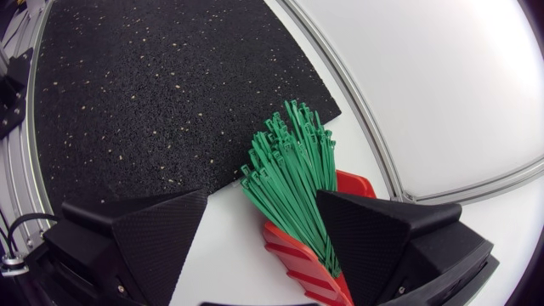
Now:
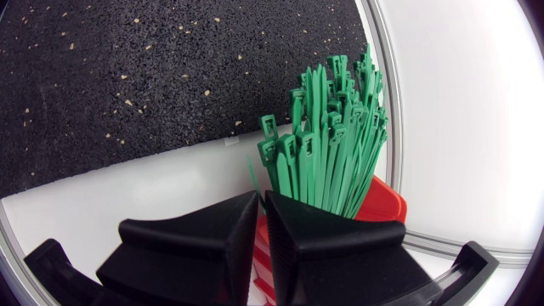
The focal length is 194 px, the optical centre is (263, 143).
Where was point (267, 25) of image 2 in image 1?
[231, 102]
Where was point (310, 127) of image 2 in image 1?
[262, 164]
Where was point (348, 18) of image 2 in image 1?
[290, 57]
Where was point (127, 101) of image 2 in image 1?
[169, 180]
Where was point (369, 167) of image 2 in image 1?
[327, 166]
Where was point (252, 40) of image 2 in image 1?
[225, 118]
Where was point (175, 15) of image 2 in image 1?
[175, 121]
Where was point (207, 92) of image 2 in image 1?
[212, 160]
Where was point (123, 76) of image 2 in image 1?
[162, 167]
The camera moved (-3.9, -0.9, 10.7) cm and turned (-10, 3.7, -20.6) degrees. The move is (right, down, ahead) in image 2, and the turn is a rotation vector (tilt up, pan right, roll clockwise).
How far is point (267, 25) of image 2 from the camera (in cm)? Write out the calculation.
Same point in image 1: (231, 102)
Lens distortion: too large to triangulate
Depth ≈ 17.7 cm
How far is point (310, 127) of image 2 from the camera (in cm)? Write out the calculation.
Same point in image 1: (262, 164)
Lens distortion: small
Without the rotation = (262, 164) rotated by (10, -3.7, 20.6) degrees = (248, 127)
Disparity in x = 248 - 310 = -62 px
Pixels from centre = 248 - 263 = -15 px
Depth = (focal length × move right - pixels from centre × move ahead) / disparity = (194 × (-3.9) - (-15) × 10.7) / (-62) = (-756.6 - (-160.5)) / (-62) = -596.1 / (-62) = 9.6 cm
